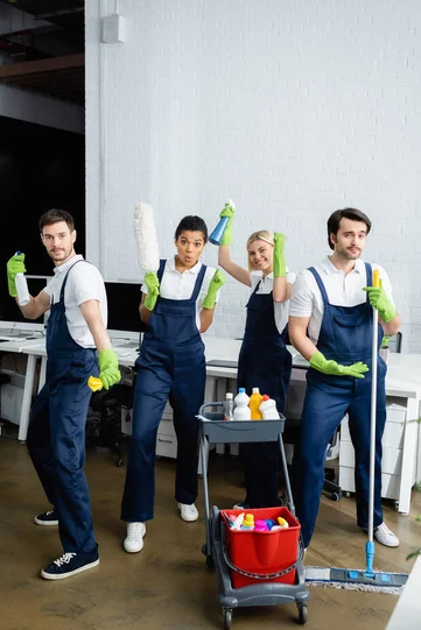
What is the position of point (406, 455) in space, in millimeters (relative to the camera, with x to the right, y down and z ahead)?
(1047, 754, 3689)

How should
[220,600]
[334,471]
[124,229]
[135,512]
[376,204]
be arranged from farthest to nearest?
[124,229], [376,204], [334,471], [135,512], [220,600]

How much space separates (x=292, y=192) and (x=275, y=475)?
2.69 meters

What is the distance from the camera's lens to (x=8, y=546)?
3348 mm

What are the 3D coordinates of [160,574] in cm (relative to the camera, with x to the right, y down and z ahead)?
(-22, 115, 305)

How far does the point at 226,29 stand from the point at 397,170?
1.85 metres

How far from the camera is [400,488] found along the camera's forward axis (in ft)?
12.2

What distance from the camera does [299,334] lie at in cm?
312

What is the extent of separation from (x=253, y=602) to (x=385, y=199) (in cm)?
340

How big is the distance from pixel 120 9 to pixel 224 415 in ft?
14.5

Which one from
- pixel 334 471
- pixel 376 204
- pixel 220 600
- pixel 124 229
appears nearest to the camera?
pixel 220 600

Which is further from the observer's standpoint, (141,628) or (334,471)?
(334,471)

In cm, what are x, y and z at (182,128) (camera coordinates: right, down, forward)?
(-24, -158, 587)

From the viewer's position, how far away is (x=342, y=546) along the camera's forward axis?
3342 mm

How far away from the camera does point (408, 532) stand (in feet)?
11.4

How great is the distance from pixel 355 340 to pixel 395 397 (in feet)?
2.60

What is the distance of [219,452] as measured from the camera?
16.2 feet

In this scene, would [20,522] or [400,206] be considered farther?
[400,206]

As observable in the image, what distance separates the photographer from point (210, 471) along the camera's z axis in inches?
177

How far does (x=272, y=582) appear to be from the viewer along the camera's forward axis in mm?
2638

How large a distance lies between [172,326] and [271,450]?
2.62ft

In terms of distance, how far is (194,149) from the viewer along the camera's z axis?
5.84 meters
